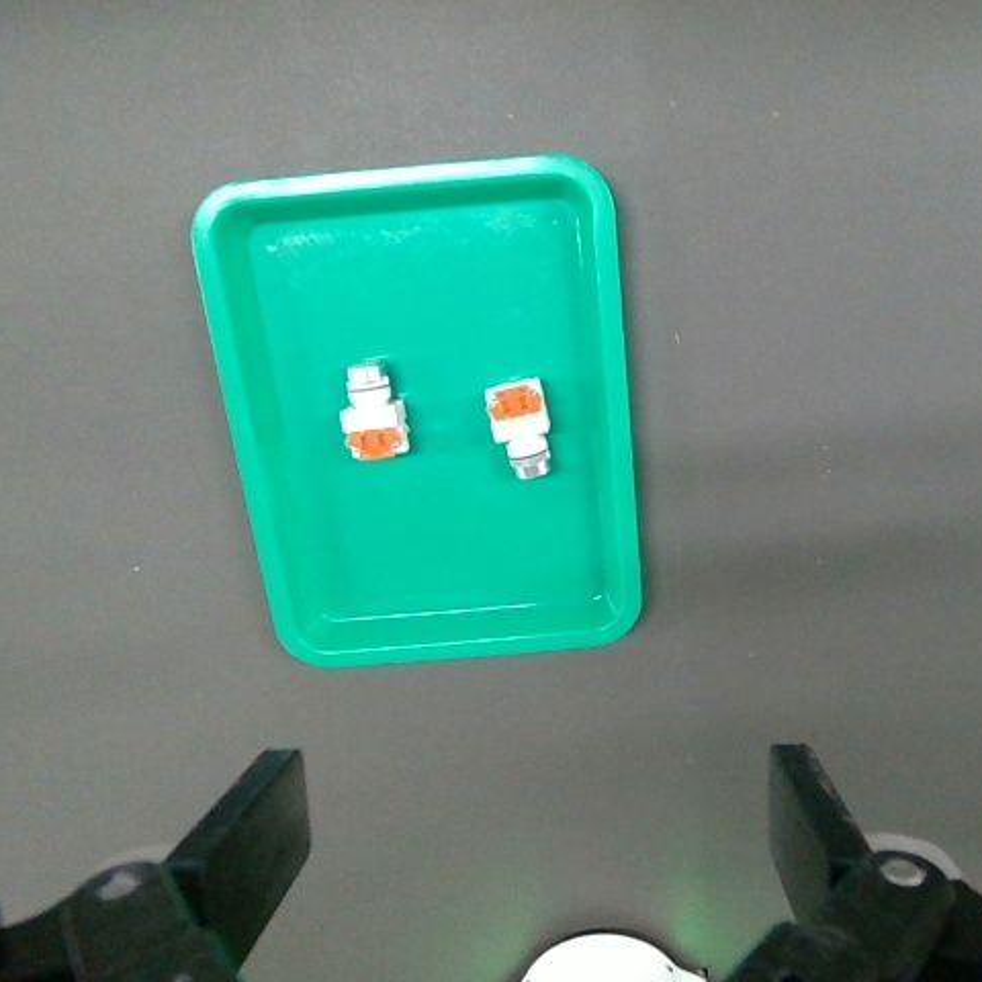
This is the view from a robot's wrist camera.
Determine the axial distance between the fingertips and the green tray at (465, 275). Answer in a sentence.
The forward distance from the fingertips along the tool axis to the green tray at (465, 275) is 377 mm.
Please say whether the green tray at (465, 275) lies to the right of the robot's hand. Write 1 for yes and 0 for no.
0
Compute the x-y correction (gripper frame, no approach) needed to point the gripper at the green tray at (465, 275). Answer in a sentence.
To line the gripper up with the green tray at (465, 275) in its own frame, it should move 74 mm to the left and 179 mm up.
